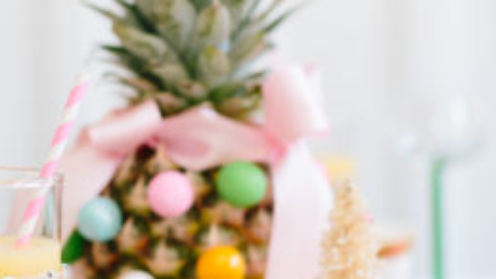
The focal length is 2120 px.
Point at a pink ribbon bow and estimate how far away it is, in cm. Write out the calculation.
Position in the image: (217, 150)
Opposite edges: (85, 128), (330, 199)
Apparent size = √((330 − 85)² + (199 − 128)²) = 255 px
Actual size ≈ 13.8 cm
Depth = focal length × actual size / apparent size = 2120 × 13.8 / 255 = 114.7 cm
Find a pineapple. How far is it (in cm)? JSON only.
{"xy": [184, 37], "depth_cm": 117.2}
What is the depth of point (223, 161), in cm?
115.4
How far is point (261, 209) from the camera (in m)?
1.144
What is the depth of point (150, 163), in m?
1.155
